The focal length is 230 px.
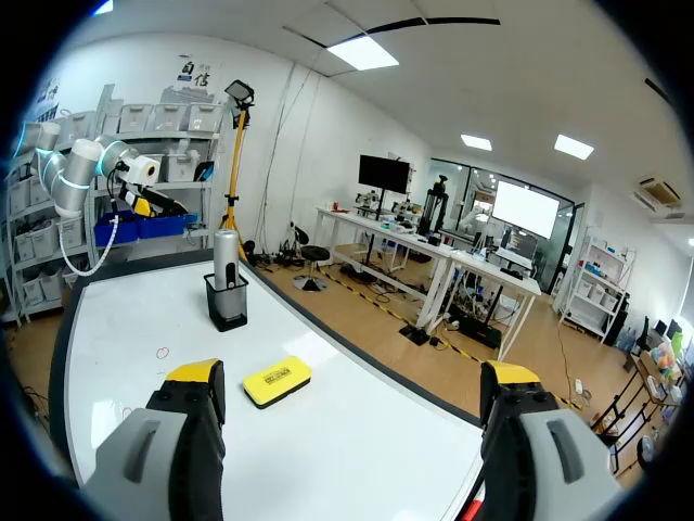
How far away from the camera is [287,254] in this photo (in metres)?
2.871

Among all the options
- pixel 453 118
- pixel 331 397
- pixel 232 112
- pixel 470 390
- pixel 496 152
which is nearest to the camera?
pixel 331 397

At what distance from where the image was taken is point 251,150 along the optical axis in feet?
7.030

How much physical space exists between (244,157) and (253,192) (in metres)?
0.434

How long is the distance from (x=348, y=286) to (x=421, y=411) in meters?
2.272

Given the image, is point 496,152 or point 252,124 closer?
point 252,124

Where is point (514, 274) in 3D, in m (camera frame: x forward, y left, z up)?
(1.513, -1.308, -0.067)

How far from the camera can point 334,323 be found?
184.3 centimetres

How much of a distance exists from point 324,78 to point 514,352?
13.234 feet

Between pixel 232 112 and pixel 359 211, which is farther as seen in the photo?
pixel 359 211

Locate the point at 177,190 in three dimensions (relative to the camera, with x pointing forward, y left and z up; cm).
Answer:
(166.2, 171.7, 73.6)

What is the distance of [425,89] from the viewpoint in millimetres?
2309

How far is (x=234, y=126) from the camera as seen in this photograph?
1.661 m

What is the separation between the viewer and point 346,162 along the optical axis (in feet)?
10.925

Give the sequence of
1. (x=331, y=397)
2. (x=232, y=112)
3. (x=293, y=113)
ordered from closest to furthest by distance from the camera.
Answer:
(x=331, y=397)
(x=232, y=112)
(x=293, y=113)

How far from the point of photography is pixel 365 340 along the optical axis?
171.5cm

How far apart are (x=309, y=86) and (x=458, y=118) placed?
95.54 inches

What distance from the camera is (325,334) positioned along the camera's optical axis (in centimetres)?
47.4

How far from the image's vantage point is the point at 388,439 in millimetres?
257

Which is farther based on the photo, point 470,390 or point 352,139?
point 352,139

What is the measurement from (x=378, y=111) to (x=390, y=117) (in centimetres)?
40.0

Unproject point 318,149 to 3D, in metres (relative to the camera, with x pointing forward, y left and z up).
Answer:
(2.835, 0.473, 1.602)

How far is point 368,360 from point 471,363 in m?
1.614
